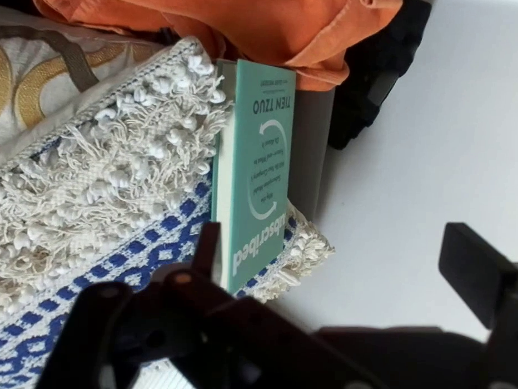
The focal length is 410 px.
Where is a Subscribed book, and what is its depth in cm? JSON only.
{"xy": [264, 166], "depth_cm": 45.8}
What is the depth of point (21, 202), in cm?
33.0
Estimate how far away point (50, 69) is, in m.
0.395
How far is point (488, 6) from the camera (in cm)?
97.5
